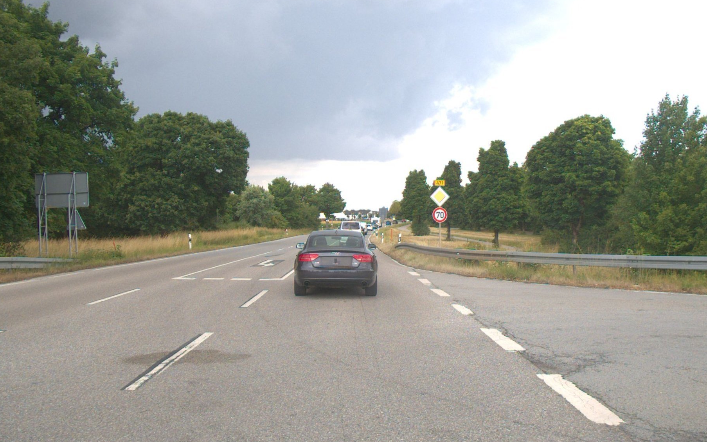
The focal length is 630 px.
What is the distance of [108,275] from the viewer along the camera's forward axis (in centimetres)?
1915

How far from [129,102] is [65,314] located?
2442 centimetres

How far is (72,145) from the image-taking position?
30.1 metres

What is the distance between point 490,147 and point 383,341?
58.2 meters

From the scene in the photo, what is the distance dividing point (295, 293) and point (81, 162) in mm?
21463

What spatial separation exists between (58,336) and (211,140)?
139 feet

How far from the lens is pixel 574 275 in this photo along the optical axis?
671 inches

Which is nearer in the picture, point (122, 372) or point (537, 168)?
point (122, 372)

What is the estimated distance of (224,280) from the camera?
17.7 meters

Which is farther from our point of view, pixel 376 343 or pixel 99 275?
pixel 99 275

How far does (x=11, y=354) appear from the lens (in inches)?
289

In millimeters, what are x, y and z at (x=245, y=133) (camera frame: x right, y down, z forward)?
(-9014, -6972, 52725)

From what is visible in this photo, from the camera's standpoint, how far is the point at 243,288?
50.1 feet

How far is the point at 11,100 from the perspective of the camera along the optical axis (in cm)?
1840

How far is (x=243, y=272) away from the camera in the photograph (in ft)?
67.4

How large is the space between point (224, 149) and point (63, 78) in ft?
66.2

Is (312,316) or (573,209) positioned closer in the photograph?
(312,316)

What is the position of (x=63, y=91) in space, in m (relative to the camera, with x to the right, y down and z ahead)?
(-13.65, -5.78, 29.85)

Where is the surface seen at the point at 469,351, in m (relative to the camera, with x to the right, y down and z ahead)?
(1.42, 1.52, 7.73)

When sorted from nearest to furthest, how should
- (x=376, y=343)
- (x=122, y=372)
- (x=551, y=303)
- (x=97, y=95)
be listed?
(x=122, y=372) → (x=376, y=343) → (x=551, y=303) → (x=97, y=95)

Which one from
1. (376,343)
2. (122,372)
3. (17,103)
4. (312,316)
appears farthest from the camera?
(17,103)

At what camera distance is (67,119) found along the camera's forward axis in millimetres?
33326

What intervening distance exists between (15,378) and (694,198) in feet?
119
